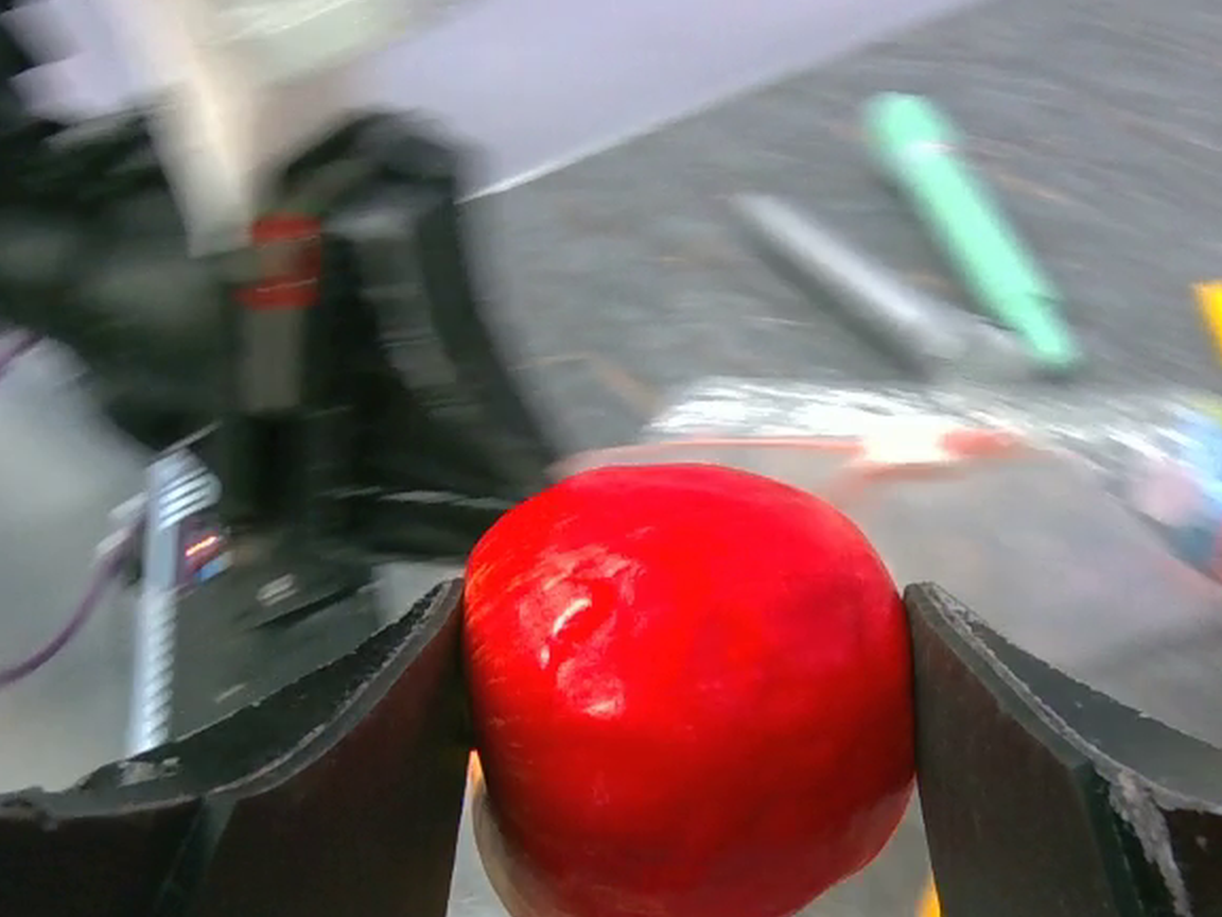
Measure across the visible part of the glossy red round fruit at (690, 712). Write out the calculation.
Actual size ≈ 6.1 cm
Opposite edges: (476, 724), (911, 700)
Size in the image = sqrt((911 - 476)^2 + (724 - 700)^2) = 436 px
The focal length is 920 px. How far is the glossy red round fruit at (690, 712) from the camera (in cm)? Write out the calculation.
Depth = focal length * actual size / size in the image = 920 * 6.1 / 436 = 12.9 cm
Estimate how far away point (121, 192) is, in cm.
20.2
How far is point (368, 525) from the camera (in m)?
0.245
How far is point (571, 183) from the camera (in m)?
0.670
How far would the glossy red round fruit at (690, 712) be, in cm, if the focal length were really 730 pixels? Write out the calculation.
Depth = focal length * actual size / size in the image = 730 * 6.1 / 436 = 10.2 cm
